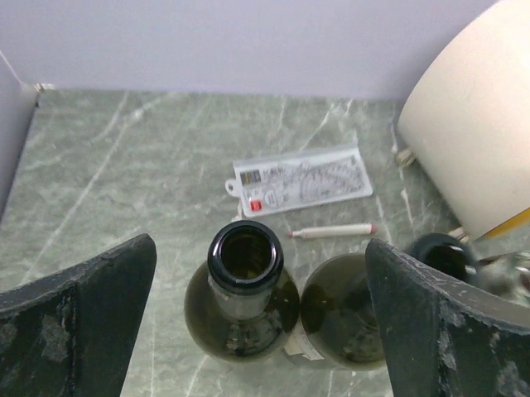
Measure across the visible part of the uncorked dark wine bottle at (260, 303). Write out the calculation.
Physical size ≈ 7.0 cm
Edges: (198, 268), (295, 323)
Size in pixels = √((295 − 198)² + (323 − 268)²) = 112 px
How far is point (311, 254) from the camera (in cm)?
43.6
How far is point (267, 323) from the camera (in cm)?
20.6
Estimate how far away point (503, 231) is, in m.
0.343
